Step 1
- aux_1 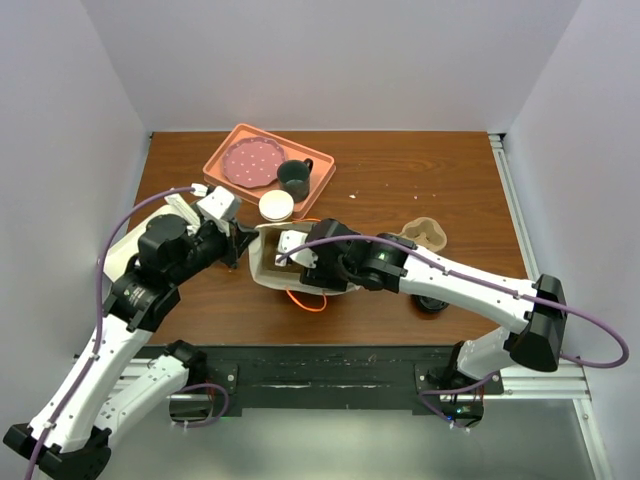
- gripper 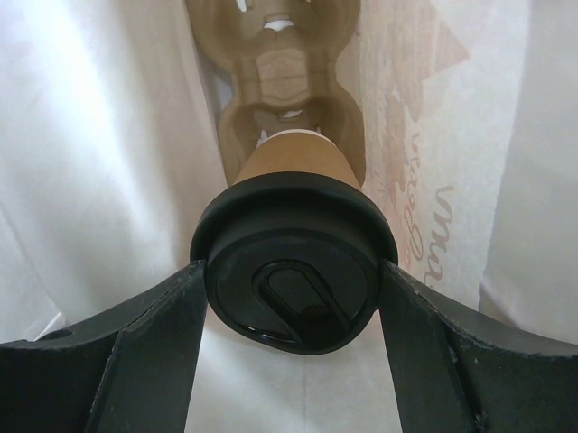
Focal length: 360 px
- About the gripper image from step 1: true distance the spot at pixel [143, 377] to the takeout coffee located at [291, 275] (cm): 6.4
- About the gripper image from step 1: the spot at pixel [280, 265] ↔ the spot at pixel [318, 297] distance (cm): 2.2
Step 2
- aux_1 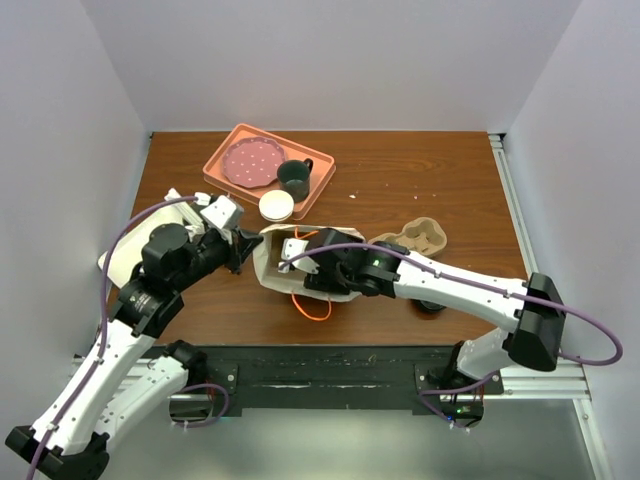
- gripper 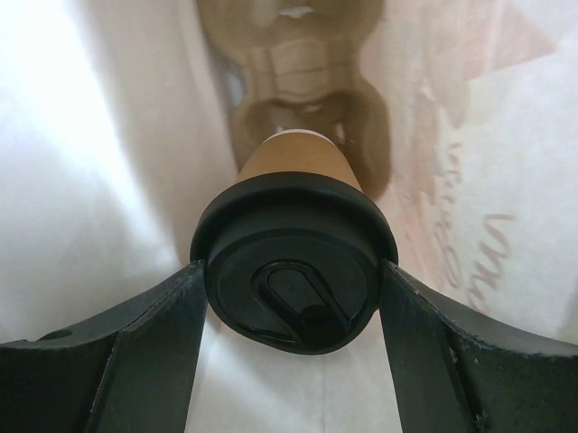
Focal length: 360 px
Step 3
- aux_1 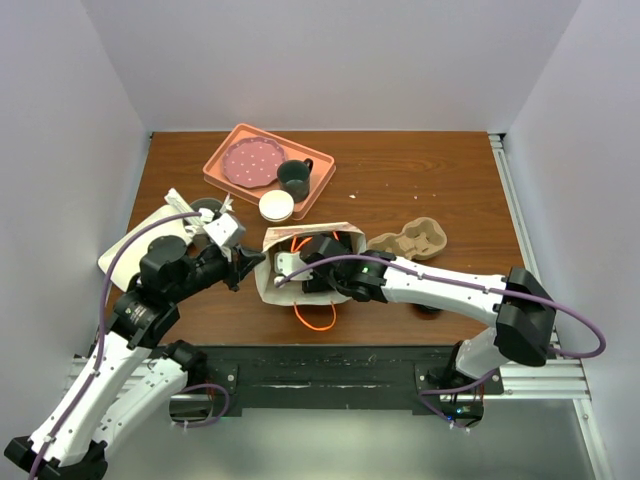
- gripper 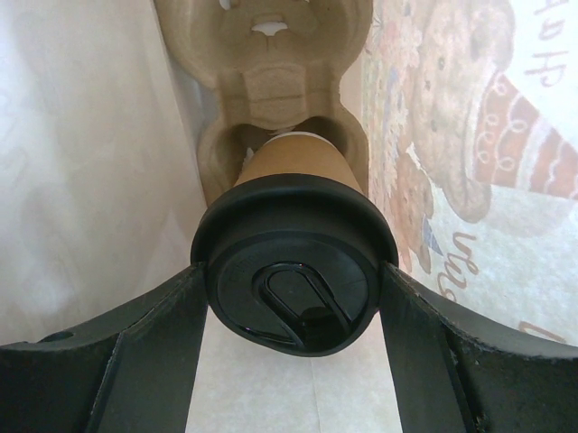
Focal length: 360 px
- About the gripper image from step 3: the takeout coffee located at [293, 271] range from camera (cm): 13.0
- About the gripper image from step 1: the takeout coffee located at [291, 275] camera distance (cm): 13.4
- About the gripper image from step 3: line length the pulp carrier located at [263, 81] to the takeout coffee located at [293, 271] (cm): 10.5
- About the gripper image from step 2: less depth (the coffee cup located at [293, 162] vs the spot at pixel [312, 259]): spot at pixel [312, 259]
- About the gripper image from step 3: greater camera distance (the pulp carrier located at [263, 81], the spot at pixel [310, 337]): pulp carrier located at [263, 81]
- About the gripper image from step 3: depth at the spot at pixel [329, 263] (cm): 12.7
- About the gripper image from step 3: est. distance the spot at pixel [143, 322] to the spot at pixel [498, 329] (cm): 7.8
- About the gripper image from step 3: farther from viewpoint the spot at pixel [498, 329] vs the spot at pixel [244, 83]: spot at pixel [244, 83]
